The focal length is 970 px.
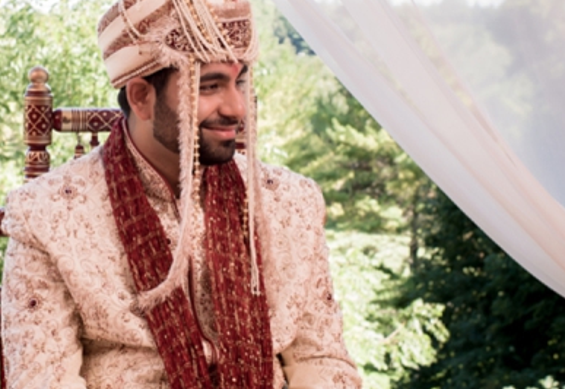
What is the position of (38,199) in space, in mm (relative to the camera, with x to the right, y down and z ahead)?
(-425, 9, 1727)

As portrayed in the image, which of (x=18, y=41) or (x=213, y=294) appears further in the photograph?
(x=18, y=41)

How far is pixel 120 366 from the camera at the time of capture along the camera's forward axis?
5.67 feet

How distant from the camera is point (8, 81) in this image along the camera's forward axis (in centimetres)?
483

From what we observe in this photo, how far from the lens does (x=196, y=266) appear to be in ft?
5.83

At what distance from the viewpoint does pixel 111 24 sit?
5.62ft

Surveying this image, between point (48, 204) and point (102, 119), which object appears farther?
point (102, 119)

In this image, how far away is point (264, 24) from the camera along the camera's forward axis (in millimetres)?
6729

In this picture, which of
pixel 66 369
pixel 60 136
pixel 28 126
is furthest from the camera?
pixel 60 136

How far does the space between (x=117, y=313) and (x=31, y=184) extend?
0.29m

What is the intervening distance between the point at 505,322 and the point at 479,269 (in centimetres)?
42

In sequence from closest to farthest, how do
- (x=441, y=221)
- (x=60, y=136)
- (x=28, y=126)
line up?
(x=28, y=126)
(x=60, y=136)
(x=441, y=221)

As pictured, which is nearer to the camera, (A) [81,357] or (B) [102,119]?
(A) [81,357]

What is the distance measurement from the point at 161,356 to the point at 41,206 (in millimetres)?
334

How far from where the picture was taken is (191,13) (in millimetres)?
1653

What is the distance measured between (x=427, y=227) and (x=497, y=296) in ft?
2.25

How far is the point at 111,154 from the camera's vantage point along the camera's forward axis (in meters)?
1.79

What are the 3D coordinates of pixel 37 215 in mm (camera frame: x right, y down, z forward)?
(-422, 37, 1703)

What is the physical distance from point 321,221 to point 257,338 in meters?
0.29

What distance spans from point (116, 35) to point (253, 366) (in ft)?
2.04

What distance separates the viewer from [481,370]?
17.7 ft

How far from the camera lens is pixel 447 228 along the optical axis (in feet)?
18.1

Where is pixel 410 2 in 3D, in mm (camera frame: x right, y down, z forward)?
(258, -386, 1946)
